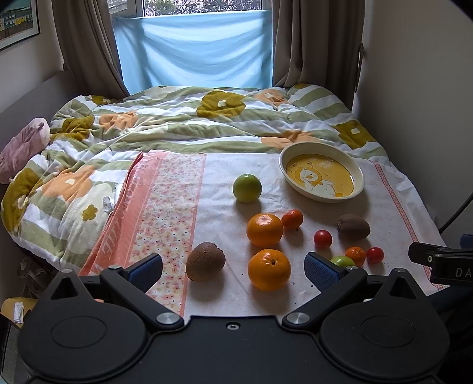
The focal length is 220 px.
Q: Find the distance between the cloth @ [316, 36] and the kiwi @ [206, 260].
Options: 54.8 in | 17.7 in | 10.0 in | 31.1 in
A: 54.8 in
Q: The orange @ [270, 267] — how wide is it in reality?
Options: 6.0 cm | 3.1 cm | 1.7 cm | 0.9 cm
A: 6.0 cm
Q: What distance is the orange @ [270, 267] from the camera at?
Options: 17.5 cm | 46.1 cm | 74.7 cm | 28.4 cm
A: 28.4 cm
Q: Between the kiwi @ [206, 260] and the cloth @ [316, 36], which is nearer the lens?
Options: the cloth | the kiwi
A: the kiwi
